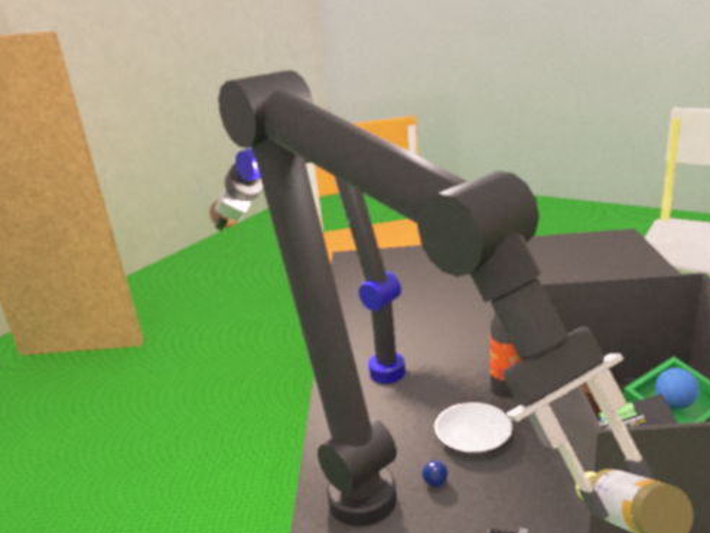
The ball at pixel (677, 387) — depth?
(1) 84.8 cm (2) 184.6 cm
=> (1) 84.8 cm
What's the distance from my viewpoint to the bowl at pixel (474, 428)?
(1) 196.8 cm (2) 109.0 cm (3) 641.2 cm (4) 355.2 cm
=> (2) 109.0 cm
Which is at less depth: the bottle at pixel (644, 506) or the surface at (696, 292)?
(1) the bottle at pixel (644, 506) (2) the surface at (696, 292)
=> (1) the bottle at pixel (644, 506)
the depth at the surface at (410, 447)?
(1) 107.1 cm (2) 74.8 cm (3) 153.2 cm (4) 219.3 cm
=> (1) 107.1 cm
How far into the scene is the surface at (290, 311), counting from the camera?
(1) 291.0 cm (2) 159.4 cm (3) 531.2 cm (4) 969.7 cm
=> (1) 291.0 cm
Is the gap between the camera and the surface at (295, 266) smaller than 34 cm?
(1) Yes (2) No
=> (2) No
